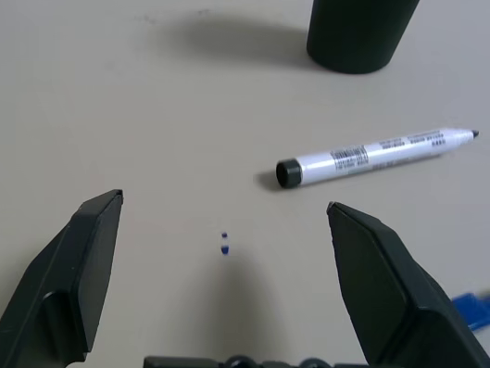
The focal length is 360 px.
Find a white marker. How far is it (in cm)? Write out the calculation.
Pixel: (306, 170)
Endpoints: (375, 143), (380, 168)
Apparent size = √((380 - 375)² + (168 - 143)²) = 25 px
Real size ≈ 1.4 cm
Distance from the camera = focal length · real size / apparent size = 360 · 1.4 / 25 = 20.2 cm
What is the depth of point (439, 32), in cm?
27.3
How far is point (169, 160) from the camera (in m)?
0.221
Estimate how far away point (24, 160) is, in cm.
23.5
